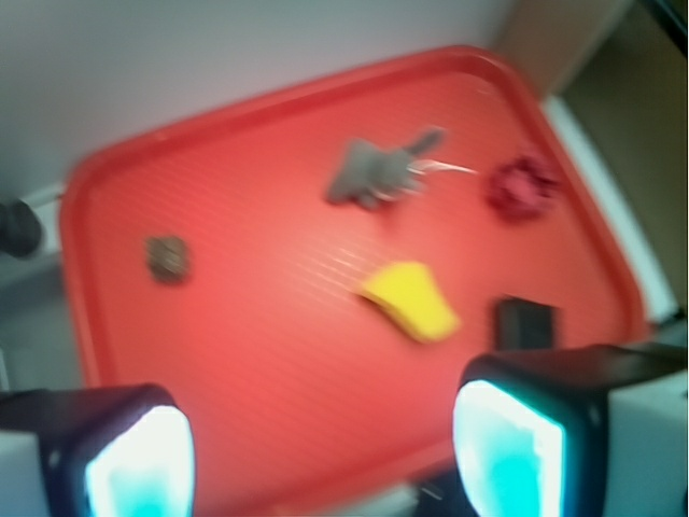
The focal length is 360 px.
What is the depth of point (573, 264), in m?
0.293
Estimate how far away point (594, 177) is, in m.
0.324
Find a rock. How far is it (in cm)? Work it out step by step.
Location: (167, 260)
Edges: (166, 236), (169, 283)
Span in the image = sqrt((169 - 166)^2 + (283 - 236)^2) = 47 px
Real span ≈ 3.7 cm
Distance from the camera = focal length * real span / span in the image = 360 * 3.7 / 47 = 28.3 cm
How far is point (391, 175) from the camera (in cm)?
27.9
